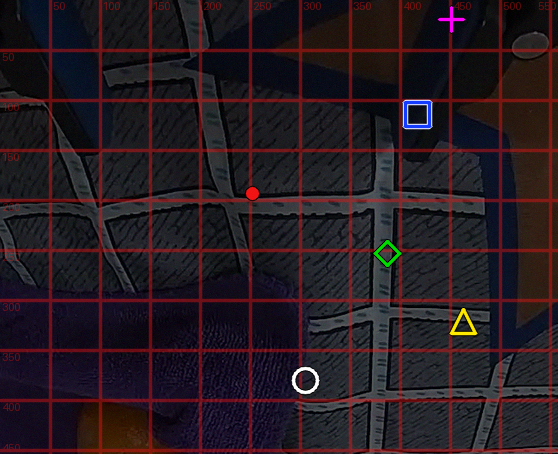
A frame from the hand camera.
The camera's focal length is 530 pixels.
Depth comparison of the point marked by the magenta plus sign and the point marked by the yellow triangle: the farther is the point marked by the yellow triangle.
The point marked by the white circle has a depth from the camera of 167 millimeters.
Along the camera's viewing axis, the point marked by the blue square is 99 millimeters out.
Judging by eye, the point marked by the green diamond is 140 millimeters from the camera.
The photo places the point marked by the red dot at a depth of 136 millimeters.
